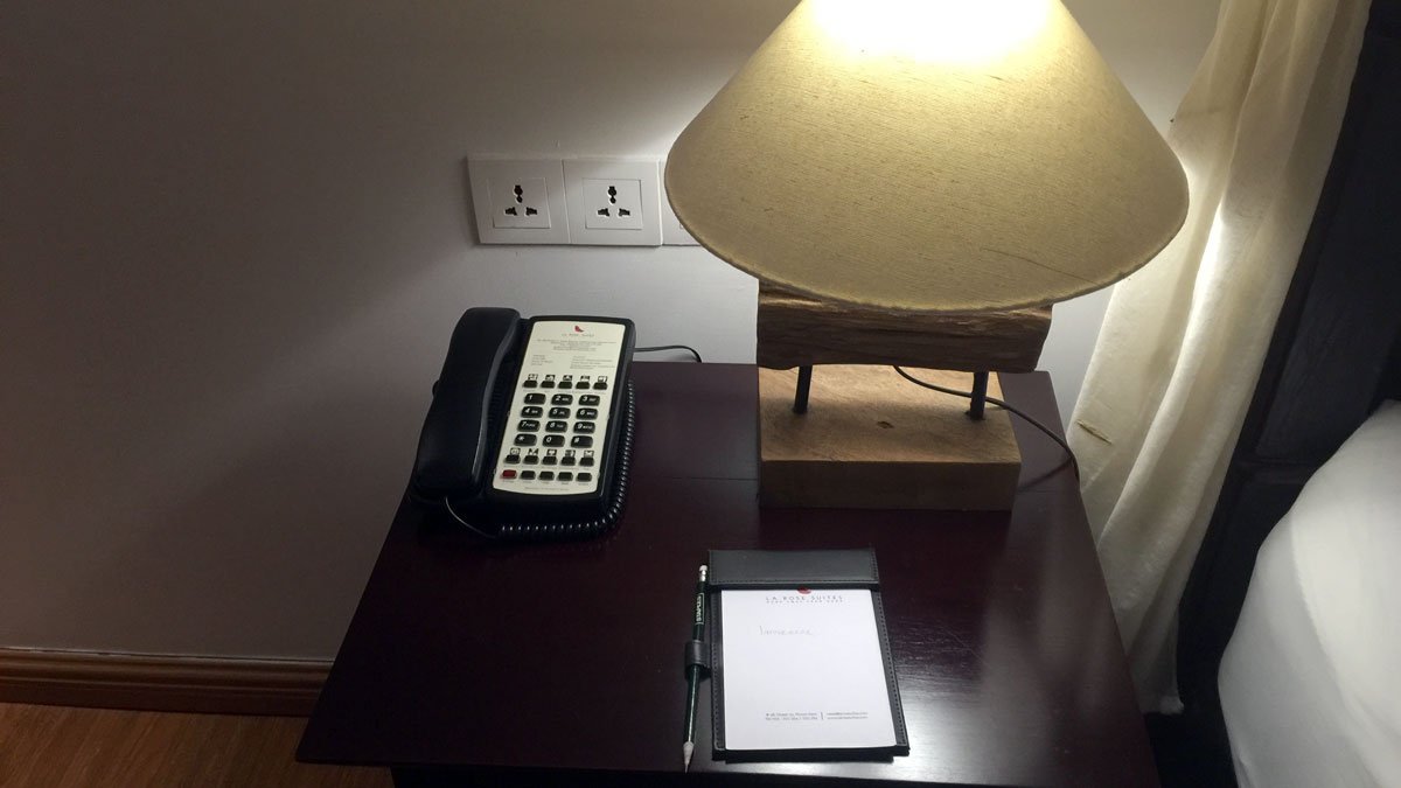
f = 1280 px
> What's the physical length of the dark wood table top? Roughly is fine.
23 in
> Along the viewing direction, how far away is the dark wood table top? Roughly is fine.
40 in
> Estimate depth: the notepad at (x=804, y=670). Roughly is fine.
37 in
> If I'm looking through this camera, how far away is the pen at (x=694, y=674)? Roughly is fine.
36 in
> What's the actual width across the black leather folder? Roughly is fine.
5 in
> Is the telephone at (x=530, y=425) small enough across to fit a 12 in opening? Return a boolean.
true
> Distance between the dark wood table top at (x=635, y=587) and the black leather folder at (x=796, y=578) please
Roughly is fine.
5 in
